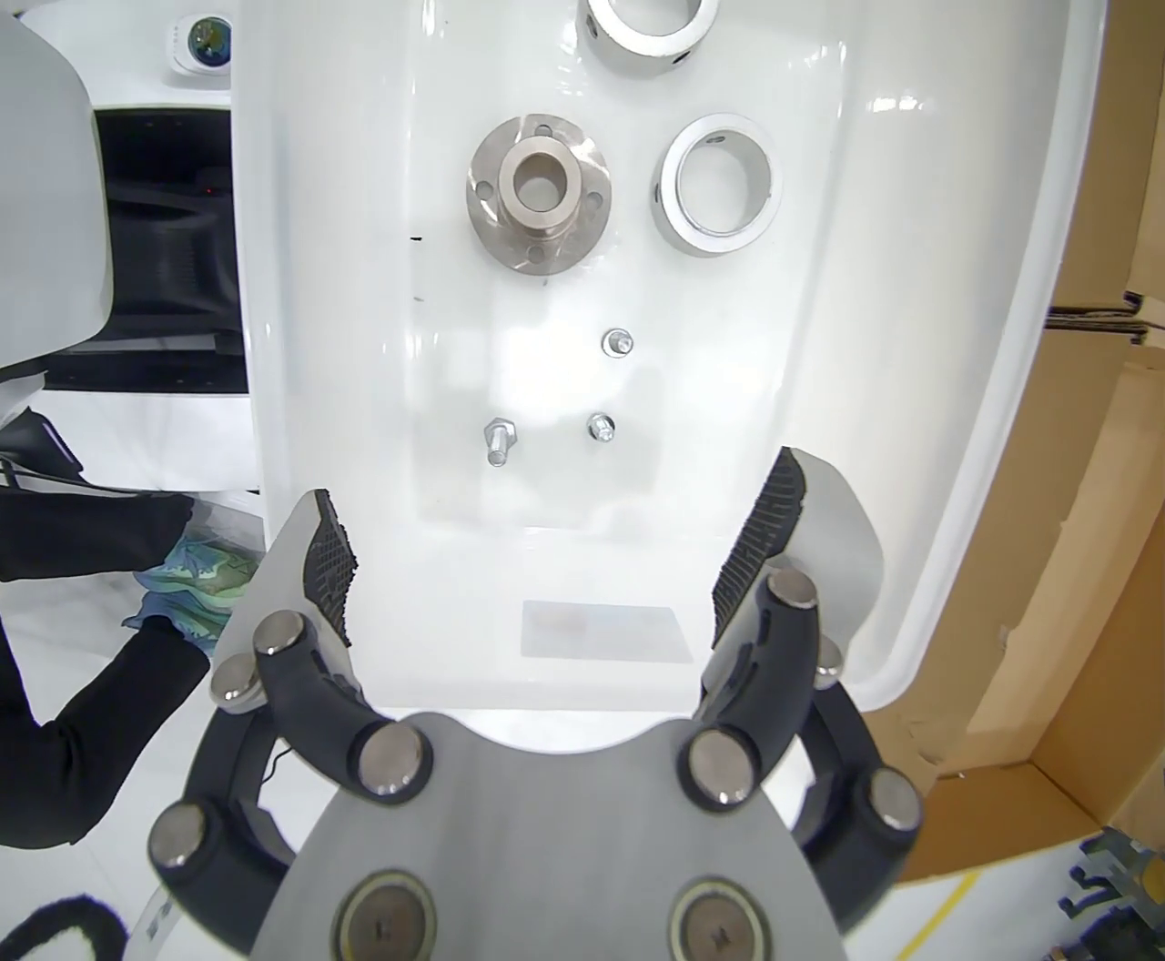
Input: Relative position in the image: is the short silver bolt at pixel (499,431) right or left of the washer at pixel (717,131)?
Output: left
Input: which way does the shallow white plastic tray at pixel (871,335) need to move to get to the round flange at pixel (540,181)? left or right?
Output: left
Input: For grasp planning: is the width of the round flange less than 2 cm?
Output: no
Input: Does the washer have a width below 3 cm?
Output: no
